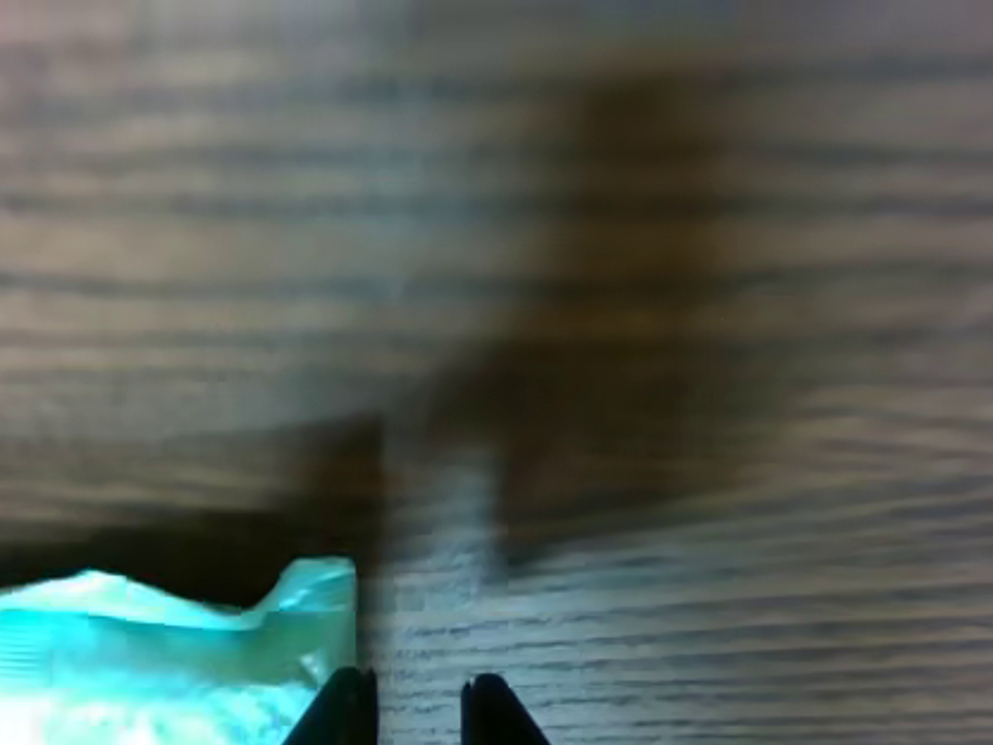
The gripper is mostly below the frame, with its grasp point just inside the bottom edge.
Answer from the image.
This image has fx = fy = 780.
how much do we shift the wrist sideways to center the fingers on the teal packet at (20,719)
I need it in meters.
left: 0.048
